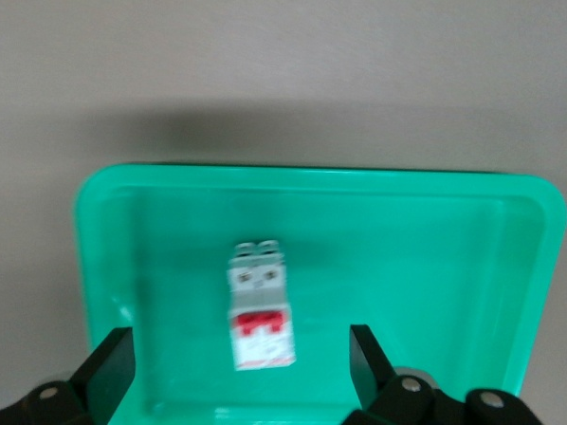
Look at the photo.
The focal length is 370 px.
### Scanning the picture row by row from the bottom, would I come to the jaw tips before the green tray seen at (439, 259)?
yes

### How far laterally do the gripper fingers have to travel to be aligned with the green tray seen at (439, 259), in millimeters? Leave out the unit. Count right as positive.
148

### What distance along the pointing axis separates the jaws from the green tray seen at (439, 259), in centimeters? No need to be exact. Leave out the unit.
12

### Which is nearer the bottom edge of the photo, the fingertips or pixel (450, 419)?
pixel (450, 419)

